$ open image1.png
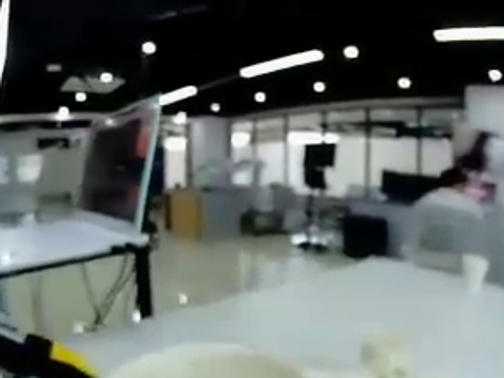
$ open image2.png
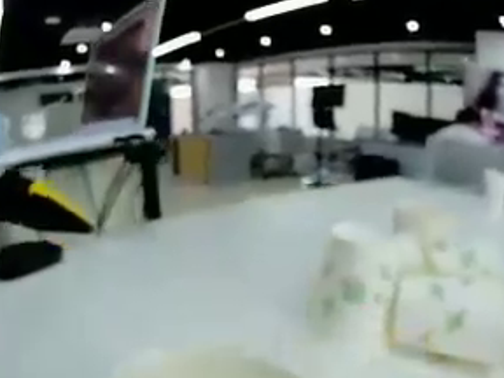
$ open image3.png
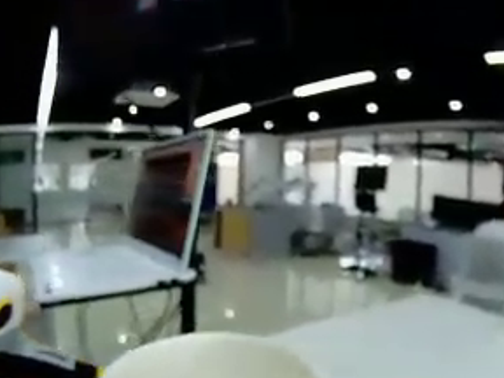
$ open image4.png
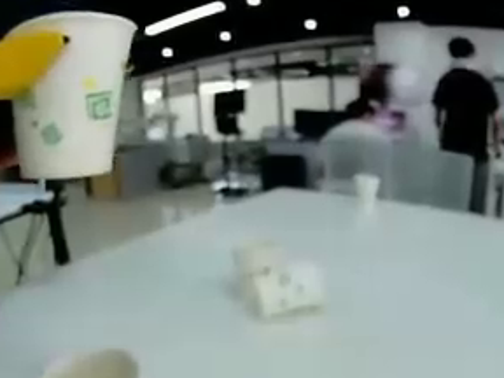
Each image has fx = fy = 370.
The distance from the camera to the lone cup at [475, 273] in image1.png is 82 cm.
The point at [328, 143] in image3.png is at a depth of 582 cm.
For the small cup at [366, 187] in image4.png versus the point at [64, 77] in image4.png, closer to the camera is the point at [64, 77] in image4.png.
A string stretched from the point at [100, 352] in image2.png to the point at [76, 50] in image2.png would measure 643 cm.
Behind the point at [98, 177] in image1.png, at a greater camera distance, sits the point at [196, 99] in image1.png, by 541 cm.
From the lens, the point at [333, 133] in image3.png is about 581 cm away.
